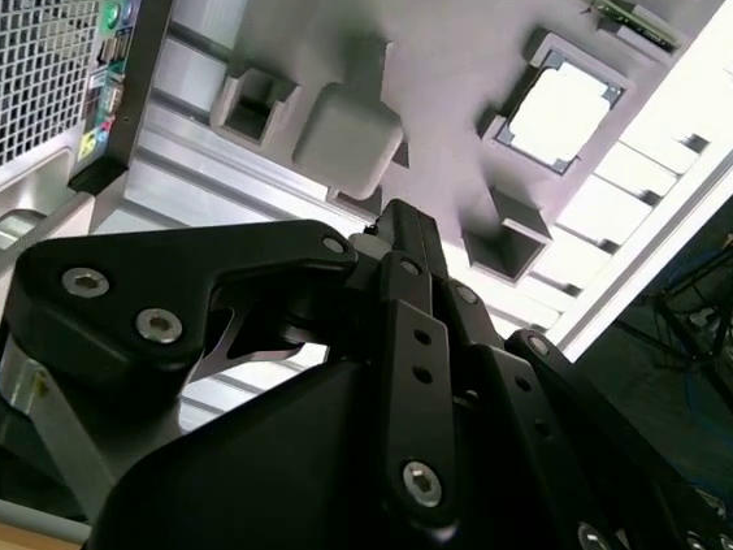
Prompt: Length of the straight line joining point column 439, row 459 and point column 168, row 212 in cm? Leave out the unit.
Response: 31.2

Prompt: Point column 317, row 485 — depth in cm? Leave out the unit.
Response: 6.7

Prompt: Give me the depth of point column 429, row 7. In cm, please. Leave out the unit.
Response: 26.3

Prompt: How far from the camera would you say point column 599, row 55 is in cm? Leave out the unit.
Response: 27.1

Prompt: Could you tell me how far apart point column 599, row 55 and point column 429, row 7 really are in cm? Leave out the unit.
Response: 9.5

